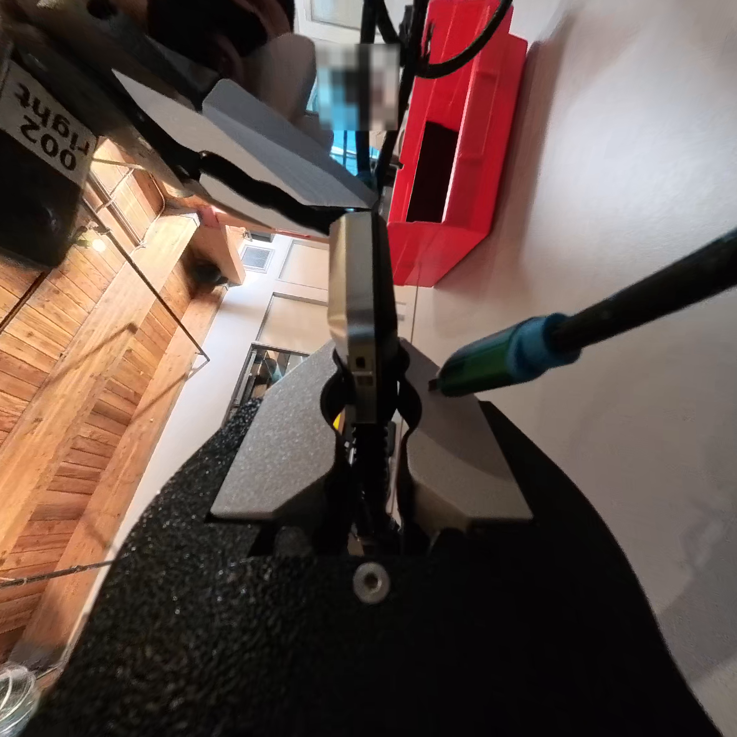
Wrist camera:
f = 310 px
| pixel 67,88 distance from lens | 13.4 cm |
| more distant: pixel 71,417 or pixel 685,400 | Pixel 71,417 |
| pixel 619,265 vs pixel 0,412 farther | Pixel 0,412 |
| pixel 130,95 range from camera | 11.9 cm |
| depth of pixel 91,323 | 292.4 cm |
